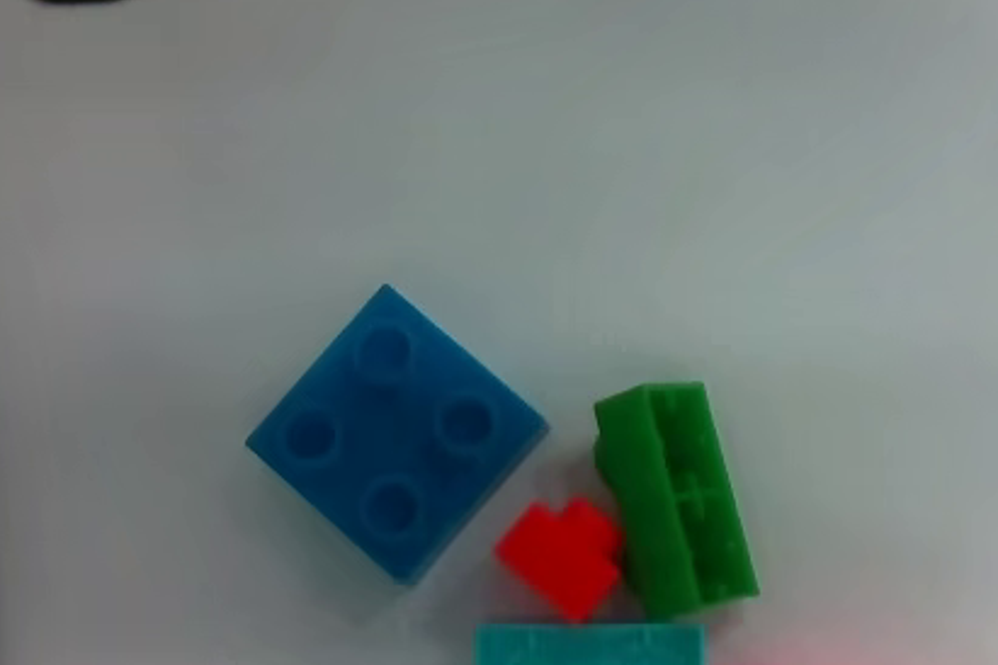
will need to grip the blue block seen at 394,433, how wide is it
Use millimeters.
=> 30 millimeters
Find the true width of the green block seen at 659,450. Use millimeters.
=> 16 millimeters
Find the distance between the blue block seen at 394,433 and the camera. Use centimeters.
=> 20.6 centimeters
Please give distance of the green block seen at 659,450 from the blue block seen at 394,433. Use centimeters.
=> 3.7 centimeters
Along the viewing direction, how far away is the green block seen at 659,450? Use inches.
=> 7.8 inches
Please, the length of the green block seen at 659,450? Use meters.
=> 0.031 meters
